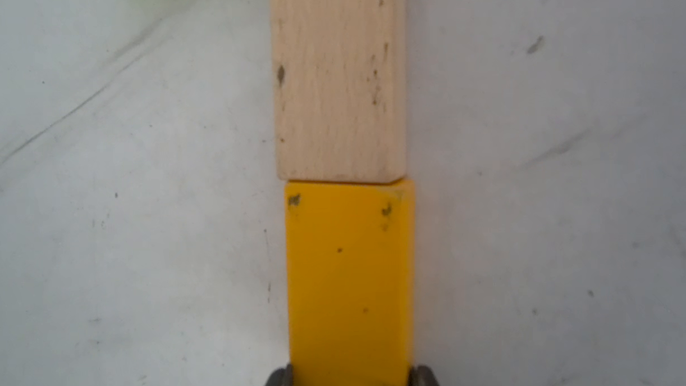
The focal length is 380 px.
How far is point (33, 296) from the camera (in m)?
0.14
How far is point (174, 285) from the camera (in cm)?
12.0
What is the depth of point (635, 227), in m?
0.08
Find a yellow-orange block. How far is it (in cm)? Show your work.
Pixel: (350, 224)
Edge pixels: (290, 346), (411, 344)
Apparent size = sqrt((411 - 290)^2 + (346 - 344)^2) = 121 px
Actual size: about 2.8 cm
Depth = focal length * actual size / apparent size = 380 * 2.8 / 121 = 8.8 cm
